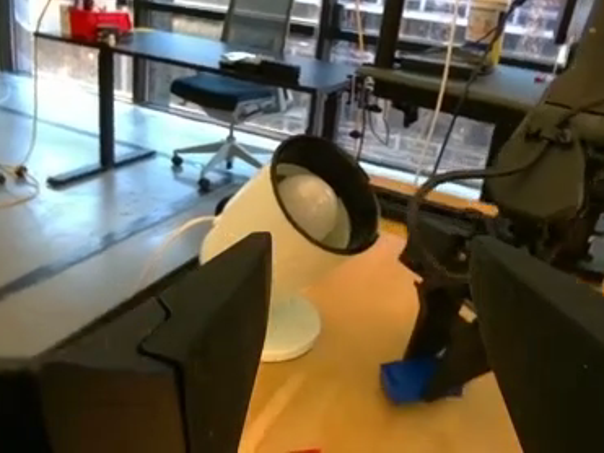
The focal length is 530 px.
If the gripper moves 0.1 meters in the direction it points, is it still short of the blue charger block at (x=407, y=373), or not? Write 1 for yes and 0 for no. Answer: 1
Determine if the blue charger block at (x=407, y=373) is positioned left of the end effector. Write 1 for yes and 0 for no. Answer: 0
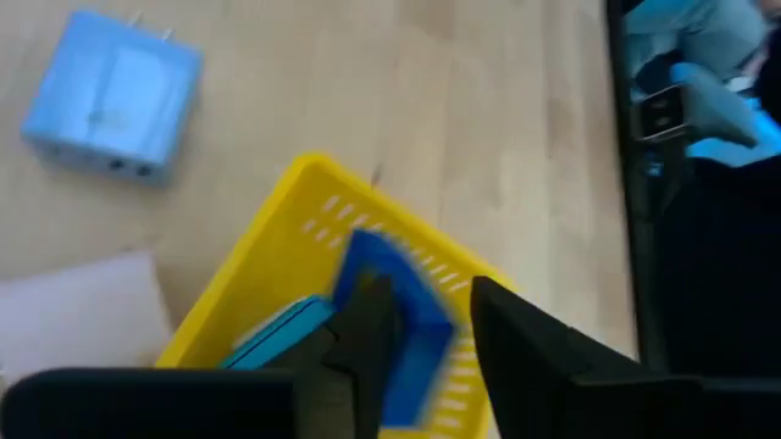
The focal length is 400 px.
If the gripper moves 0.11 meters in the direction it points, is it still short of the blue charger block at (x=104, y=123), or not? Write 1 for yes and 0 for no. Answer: 0
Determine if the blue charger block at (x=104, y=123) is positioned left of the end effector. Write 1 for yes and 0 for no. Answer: 1
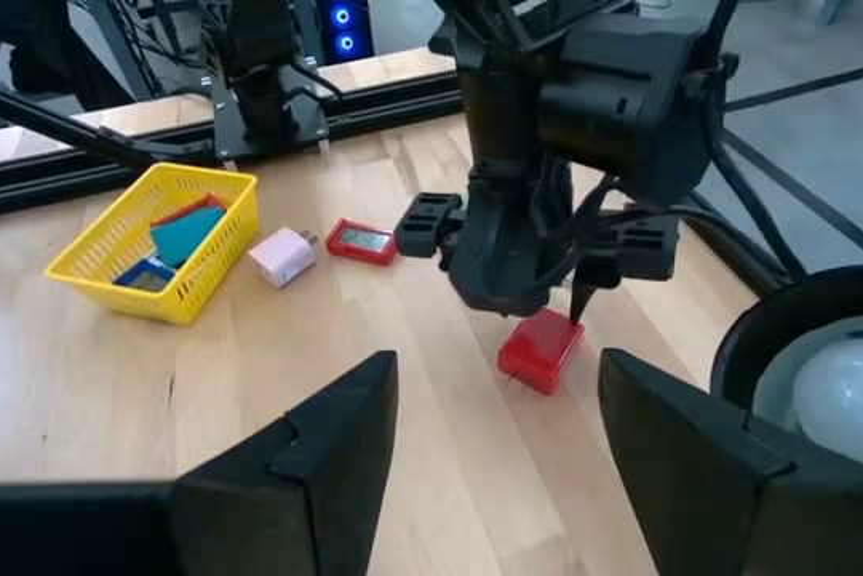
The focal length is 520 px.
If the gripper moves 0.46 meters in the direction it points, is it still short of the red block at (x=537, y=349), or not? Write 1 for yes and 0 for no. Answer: 0
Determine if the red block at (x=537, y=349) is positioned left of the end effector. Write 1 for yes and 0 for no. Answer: 0
